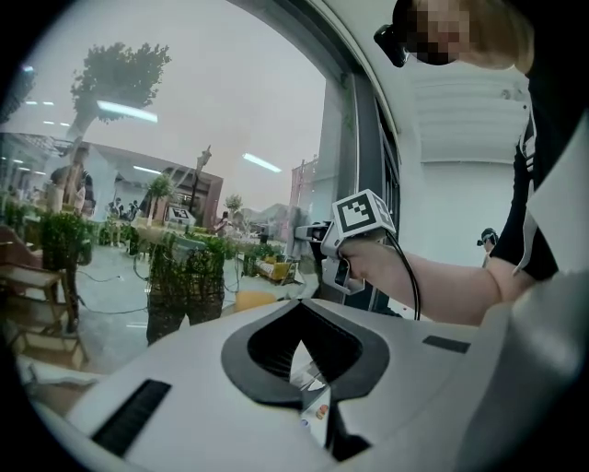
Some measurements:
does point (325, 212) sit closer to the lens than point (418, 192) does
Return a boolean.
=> true
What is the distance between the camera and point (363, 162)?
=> 619 millimetres
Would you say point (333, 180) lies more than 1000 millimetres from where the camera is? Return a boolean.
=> false
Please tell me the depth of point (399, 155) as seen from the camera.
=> 1078 millimetres
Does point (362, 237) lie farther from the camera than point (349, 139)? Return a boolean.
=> false
